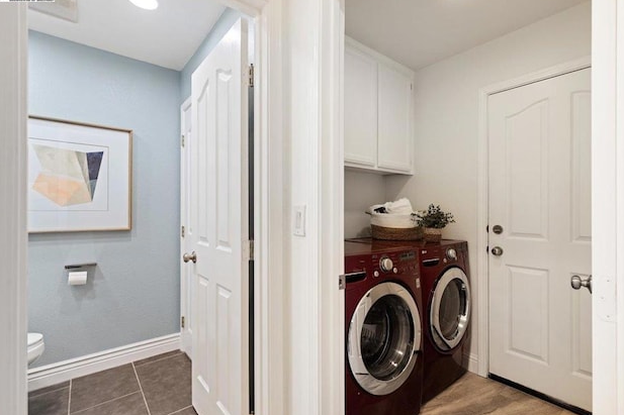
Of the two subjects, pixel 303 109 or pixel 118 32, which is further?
pixel 118 32

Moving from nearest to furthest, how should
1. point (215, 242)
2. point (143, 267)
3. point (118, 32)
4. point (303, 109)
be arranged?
point (303, 109)
point (215, 242)
point (118, 32)
point (143, 267)

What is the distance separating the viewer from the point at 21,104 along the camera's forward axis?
0.71 metres

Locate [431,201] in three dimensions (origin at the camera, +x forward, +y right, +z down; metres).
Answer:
(2.48, 1.01, -0.05)

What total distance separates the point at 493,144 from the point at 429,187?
0.56 metres

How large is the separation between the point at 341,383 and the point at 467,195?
1.74 m

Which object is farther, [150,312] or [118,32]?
[150,312]

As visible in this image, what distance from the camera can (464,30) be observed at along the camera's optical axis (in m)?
2.01

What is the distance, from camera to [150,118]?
99.2 inches

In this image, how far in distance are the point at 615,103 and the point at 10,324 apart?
139 centimetres

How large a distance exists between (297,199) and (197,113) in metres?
1.01

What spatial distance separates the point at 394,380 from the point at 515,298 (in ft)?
3.71

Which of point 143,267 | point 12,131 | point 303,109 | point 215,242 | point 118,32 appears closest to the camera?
point 12,131

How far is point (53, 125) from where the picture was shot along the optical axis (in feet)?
6.96

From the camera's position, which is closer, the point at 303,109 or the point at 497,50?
the point at 303,109

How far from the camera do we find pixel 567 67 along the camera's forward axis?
1.79 meters

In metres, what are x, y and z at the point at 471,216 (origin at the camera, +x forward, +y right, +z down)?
(2.24, 1.23, 0.07)

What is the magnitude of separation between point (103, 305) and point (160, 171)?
1.16 metres

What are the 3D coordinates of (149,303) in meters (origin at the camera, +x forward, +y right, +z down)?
(2.50, -1.38, 0.82)

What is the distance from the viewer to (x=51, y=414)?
1.77 metres

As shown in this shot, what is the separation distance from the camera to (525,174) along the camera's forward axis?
1.98 meters

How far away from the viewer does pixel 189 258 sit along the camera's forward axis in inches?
71.5

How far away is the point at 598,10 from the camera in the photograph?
1.96ft
